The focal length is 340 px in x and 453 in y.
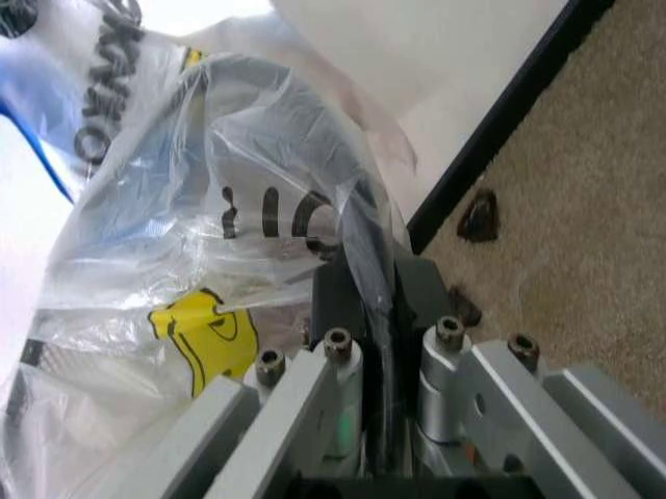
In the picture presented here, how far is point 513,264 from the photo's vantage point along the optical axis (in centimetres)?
42.6

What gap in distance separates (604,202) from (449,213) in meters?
0.190

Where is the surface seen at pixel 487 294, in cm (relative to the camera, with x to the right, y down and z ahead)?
(21.0, 4.3, 44.4)

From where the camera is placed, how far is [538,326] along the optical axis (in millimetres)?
386

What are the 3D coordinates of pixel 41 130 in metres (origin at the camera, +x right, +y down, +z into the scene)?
(-0.258, -0.082, 0.301)

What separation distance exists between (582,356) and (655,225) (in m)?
0.117

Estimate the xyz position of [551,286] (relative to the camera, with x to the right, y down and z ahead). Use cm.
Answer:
(25.6, 3.0, 38.5)

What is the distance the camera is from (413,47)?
1.234ft

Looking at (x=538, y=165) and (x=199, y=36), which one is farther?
(x=538, y=165)

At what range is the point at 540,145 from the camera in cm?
43.2

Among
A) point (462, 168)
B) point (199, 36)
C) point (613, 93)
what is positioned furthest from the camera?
point (462, 168)

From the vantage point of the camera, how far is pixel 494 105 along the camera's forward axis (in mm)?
440

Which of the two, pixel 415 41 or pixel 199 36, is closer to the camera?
pixel 199 36

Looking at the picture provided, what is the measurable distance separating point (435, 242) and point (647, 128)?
25.9 cm

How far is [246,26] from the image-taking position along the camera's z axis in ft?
0.777

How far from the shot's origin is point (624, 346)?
0.321 metres

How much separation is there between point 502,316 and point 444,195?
15.0 centimetres

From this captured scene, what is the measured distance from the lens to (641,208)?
336 millimetres

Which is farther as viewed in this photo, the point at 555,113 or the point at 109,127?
the point at 555,113

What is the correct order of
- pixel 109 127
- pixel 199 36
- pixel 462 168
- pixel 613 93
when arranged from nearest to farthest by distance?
pixel 199 36 → pixel 109 127 → pixel 613 93 → pixel 462 168

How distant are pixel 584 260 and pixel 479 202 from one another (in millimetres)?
147

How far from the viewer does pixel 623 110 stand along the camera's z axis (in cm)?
36.8

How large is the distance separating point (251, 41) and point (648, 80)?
413mm
